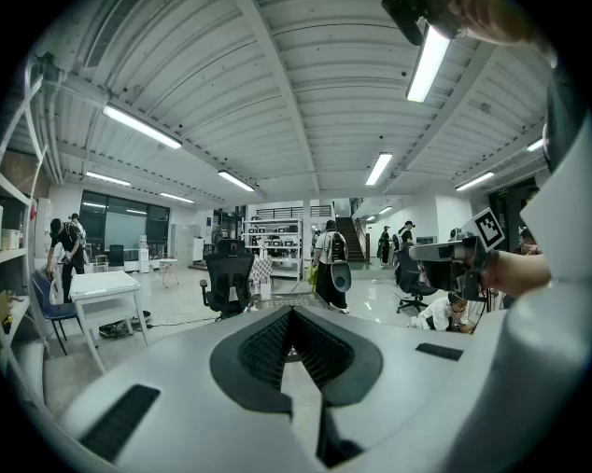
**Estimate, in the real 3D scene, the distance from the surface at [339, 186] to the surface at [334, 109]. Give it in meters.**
Approximately 2.82 m

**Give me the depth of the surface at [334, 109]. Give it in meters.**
Approximately 1.44 m

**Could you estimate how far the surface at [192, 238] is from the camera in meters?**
Approximately 5.26 m

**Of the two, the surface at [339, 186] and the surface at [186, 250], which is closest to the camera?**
The surface at [339, 186]

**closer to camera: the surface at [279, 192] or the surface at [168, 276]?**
The surface at [168, 276]

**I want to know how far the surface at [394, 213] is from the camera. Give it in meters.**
Approximately 4.87 m

